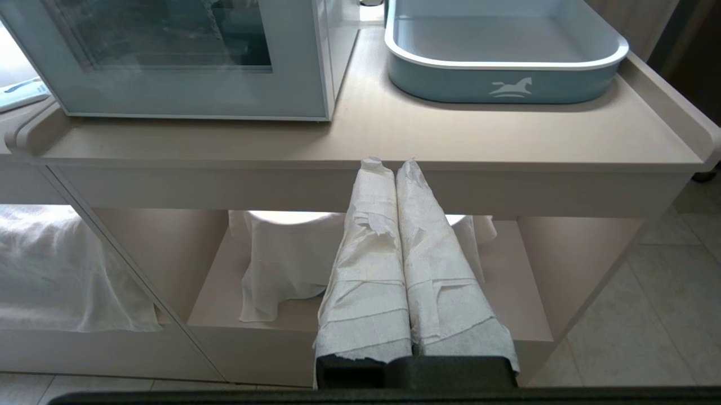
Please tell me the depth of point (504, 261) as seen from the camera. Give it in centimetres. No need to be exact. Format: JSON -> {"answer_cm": 92}
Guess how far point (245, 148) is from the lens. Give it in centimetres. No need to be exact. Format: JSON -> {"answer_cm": 46}
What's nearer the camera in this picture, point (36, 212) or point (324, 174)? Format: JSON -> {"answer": "point (324, 174)"}
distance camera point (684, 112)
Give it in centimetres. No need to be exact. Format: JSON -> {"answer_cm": 45}
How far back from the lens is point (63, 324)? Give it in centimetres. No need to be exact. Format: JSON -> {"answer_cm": 85}
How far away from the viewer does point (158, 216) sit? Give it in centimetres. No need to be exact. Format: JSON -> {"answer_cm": 72}
